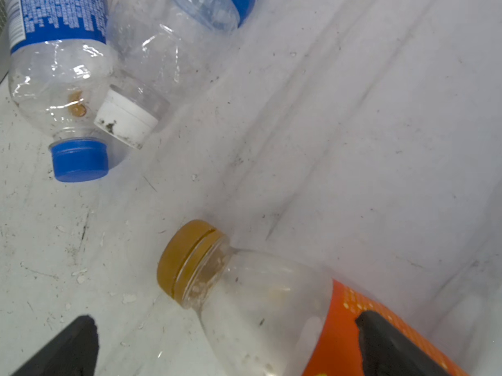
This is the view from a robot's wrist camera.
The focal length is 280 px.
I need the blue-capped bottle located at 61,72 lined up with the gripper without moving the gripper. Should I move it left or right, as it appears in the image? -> right
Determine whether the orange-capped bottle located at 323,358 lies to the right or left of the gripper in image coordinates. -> right
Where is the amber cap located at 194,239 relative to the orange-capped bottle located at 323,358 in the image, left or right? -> left
